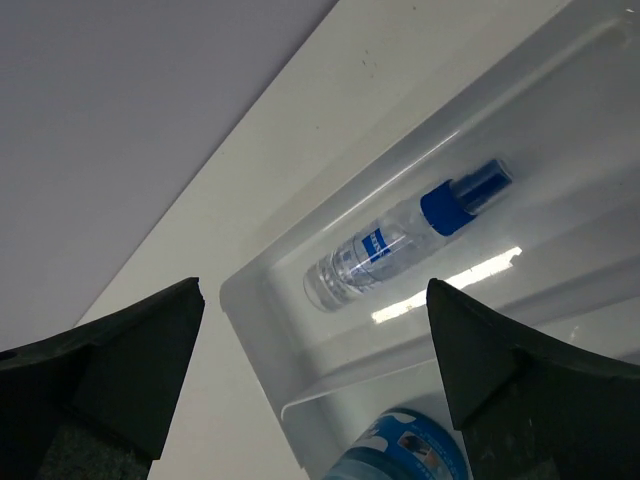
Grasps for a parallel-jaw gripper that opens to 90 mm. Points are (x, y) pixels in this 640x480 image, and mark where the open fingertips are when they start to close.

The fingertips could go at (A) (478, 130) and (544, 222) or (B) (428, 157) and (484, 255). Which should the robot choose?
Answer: B

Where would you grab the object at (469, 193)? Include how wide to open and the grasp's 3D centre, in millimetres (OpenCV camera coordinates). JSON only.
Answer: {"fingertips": [[432, 159], [492, 245]], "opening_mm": 51, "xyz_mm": [65, -17, 191]}

